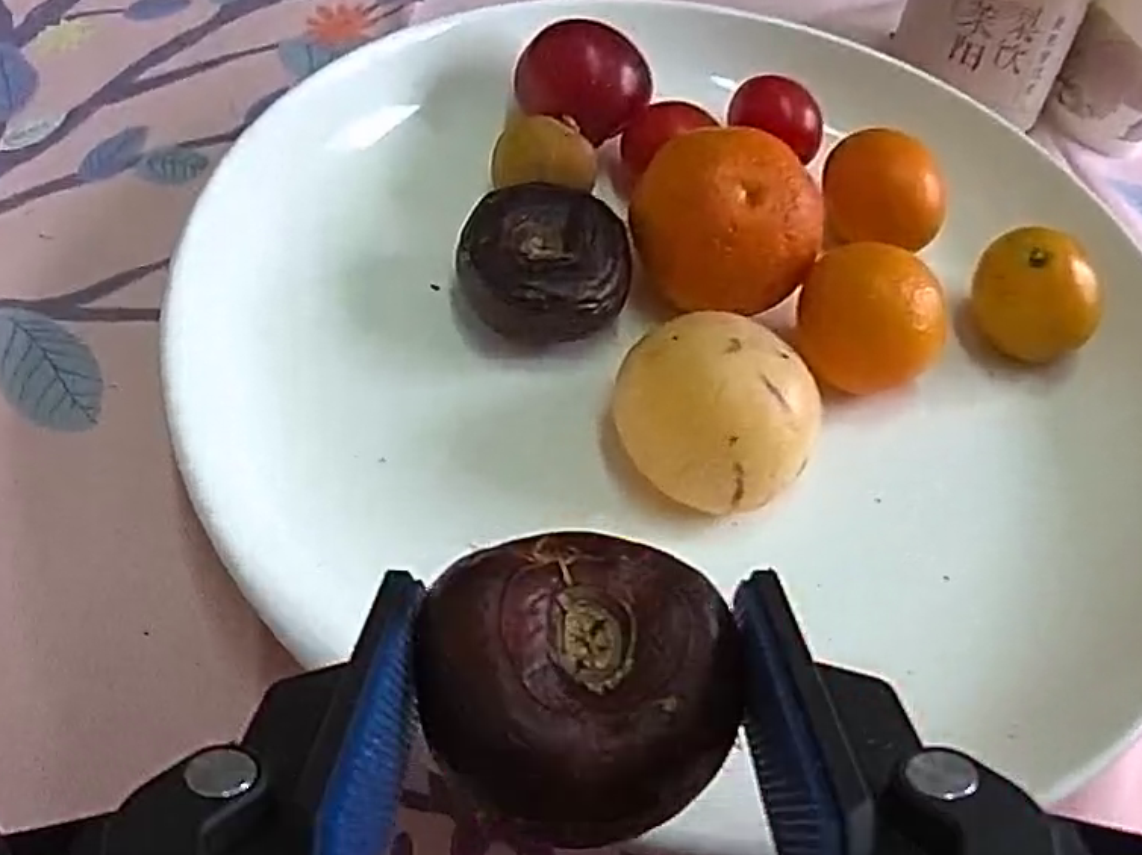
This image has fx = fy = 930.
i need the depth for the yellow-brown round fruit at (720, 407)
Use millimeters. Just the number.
179
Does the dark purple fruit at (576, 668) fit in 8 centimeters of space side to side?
Yes.
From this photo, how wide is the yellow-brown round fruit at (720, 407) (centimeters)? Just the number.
4.2
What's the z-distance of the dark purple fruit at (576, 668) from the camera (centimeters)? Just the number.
10.4
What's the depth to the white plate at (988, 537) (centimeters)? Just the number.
20.2
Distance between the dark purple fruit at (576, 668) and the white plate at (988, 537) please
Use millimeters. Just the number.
137
